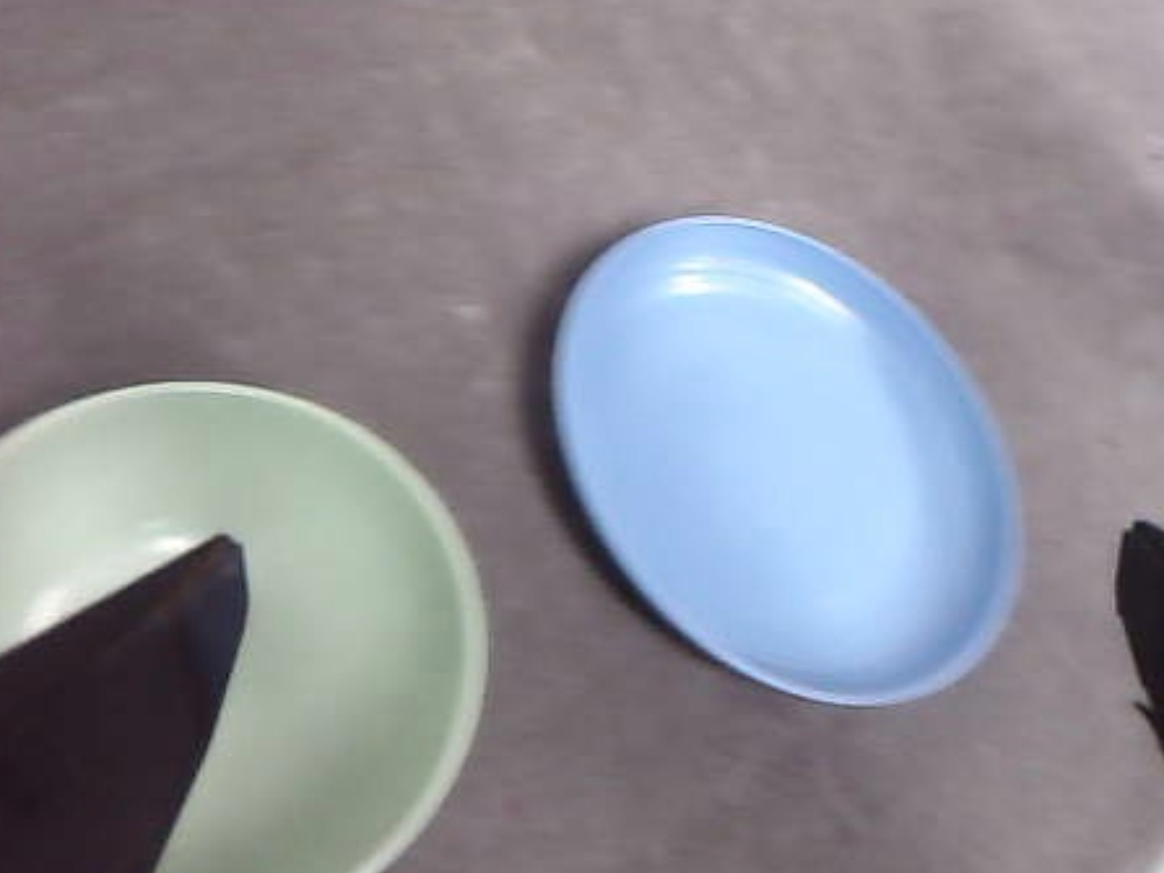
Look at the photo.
### Which vertical line of a 3x3 composition grid lies farther from the green bowl at pixel column 352, row 700: right or left?
Right

### To keep the part of the green bowl at pixel column 352, row 700 in view, which half of the photo should you cover, the right or left?
Right

